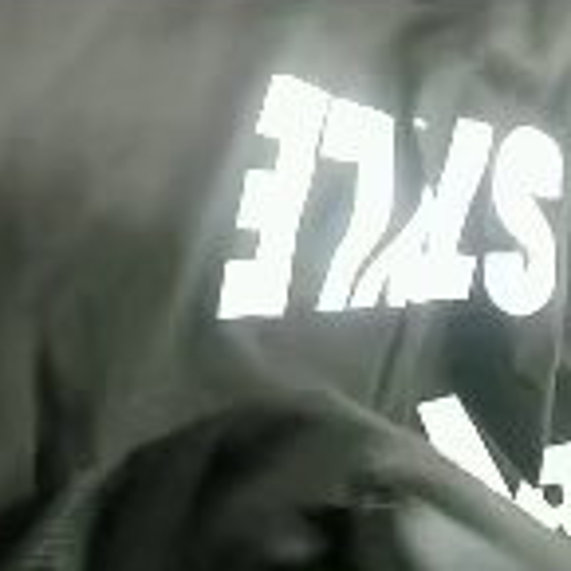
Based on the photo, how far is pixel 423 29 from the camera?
37.6 cm

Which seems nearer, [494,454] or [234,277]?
[234,277]

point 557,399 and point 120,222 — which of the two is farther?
point 557,399

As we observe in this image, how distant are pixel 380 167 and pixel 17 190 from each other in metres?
0.162

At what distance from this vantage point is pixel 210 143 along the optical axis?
11.71 inches

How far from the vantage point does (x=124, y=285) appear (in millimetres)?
276

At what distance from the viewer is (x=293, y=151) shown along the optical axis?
1.077ft

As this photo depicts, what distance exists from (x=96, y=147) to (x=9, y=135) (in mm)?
28

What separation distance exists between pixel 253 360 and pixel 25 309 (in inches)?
3.88

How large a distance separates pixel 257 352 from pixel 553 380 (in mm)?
194

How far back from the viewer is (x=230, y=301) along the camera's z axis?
1.030ft

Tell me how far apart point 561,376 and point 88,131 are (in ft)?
0.958

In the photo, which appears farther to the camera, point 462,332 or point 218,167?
point 462,332

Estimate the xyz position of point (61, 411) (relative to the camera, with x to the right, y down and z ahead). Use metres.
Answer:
(-0.064, 0.036, 0.265)

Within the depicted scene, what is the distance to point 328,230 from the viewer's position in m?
0.349

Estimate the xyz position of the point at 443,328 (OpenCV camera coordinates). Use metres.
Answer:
(0.067, 0.019, 0.414)

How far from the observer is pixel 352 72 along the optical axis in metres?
0.349

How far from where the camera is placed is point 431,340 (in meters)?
0.408

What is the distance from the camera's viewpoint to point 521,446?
0.455 m

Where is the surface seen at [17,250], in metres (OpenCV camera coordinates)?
(-0.071, -0.010, 0.249)

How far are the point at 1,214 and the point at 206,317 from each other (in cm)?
8.4
